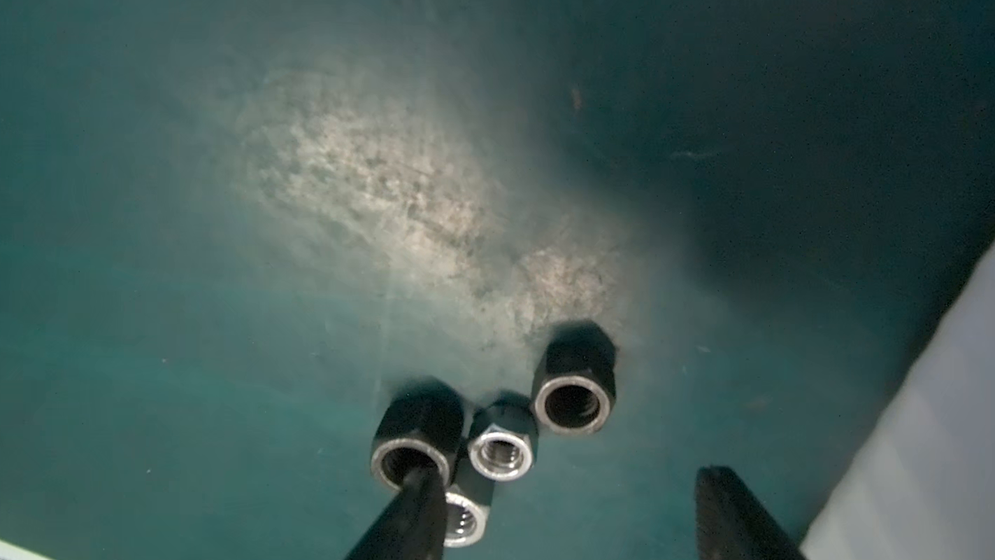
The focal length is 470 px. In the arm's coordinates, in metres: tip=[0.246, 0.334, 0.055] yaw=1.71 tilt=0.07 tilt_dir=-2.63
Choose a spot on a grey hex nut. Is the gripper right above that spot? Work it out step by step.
Grey hex nut: pixel (576, 372)
Where the gripper would land: (563, 399)
Error right in the image ≈ 0.003 m
Error up in the image ≈ 0.011 m
Image right, in the arm's axes = (cos(yaw), sin(yaw)) = (cos(1.71), sin(1.71)) = (-0.139, 0.990)
Image up, in the arm's axes = (-sin(yaw), cos(yaw)) = (-0.990, -0.139)
Move = error right × image right + error up × image up = 0.003 × (-0.139, 0.990) + 0.011 × (-0.990, -0.139) = (-0.011, 0.001) m
Target = tip + move = (0.246, 0.334) + (-0.011, 0.001) = (0.235, 0.335) m
Distance to move = √((-0.011)² + 0.001²) = 0.011 m
Lined up (within 0.02 m)? 0.011 < 0.02, so yes
